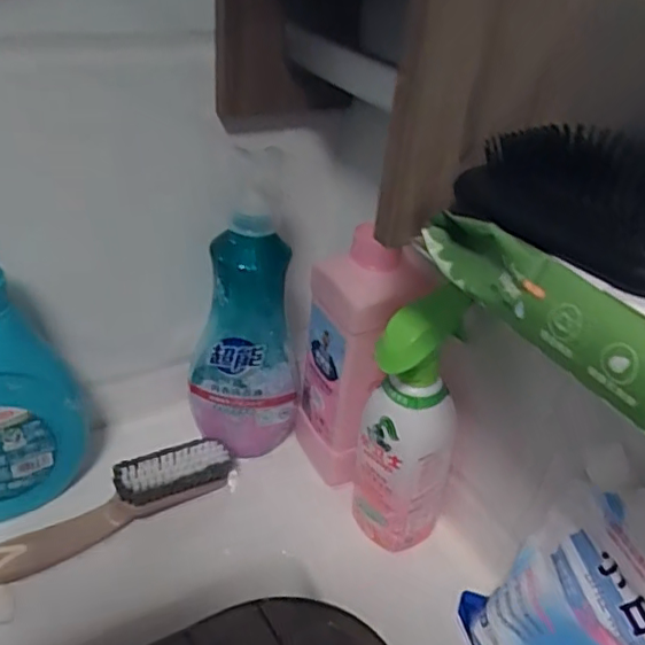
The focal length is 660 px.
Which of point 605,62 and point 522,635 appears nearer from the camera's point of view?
point 605,62

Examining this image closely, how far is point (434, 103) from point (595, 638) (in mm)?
335

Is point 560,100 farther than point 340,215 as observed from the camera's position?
No

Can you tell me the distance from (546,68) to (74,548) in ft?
1.595

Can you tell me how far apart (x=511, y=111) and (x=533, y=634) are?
34.2cm

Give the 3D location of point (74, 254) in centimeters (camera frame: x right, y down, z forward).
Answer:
(-34.9, -9.6, 92.3)

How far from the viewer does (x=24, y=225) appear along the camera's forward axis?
847 millimetres

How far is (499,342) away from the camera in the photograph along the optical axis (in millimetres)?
507

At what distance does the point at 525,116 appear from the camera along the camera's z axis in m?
0.356

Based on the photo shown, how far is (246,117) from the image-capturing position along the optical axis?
539 mm

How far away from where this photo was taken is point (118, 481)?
533 mm

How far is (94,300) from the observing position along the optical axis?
3.227 ft

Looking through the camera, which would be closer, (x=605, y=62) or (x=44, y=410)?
(x=605, y=62)

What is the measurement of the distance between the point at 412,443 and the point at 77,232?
0.613 m

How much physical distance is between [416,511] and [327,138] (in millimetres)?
332

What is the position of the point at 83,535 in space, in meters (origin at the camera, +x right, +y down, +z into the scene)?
(-0.194, 0.173, 0.534)

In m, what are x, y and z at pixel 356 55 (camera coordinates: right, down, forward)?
(0.030, -0.233, 0.574)

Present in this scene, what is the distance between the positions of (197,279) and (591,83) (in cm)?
68.2

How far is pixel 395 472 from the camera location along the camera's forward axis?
504 millimetres

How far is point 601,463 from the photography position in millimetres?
417

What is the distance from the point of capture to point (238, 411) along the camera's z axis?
0.594 m

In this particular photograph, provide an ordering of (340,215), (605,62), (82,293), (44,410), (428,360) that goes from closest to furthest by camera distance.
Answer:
1. (605,62)
2. (428,360)
3. (44,410)
4. (340,215)
5. (82,293)

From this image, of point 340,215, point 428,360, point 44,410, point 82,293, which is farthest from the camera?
point 82,293
